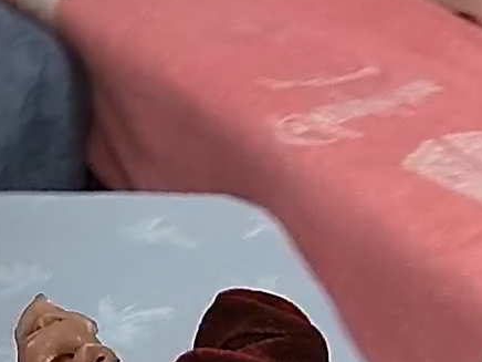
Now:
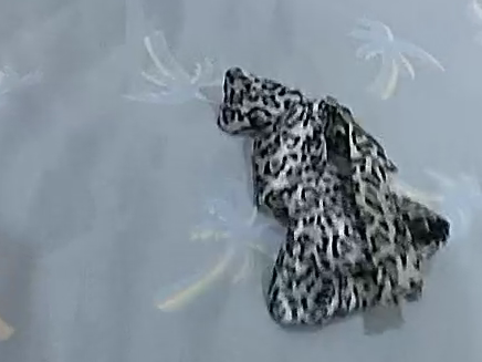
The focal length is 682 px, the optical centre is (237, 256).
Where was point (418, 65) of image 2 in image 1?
out of view
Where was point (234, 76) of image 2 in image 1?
out of view
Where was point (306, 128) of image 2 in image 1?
out of view
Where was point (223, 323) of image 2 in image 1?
out of view
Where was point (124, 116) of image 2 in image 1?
out of view
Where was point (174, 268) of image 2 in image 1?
out of view
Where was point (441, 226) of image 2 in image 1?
out of view
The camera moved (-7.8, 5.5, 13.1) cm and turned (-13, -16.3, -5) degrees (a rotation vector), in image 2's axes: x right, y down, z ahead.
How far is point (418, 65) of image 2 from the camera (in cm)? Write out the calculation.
Match in image 1: out of view, so can't triangulate
Depth ~ 27.8 cm
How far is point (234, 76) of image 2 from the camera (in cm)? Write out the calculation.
Match in image 1: out of view, so can't triangulate
Depth ~ 23.7 cm
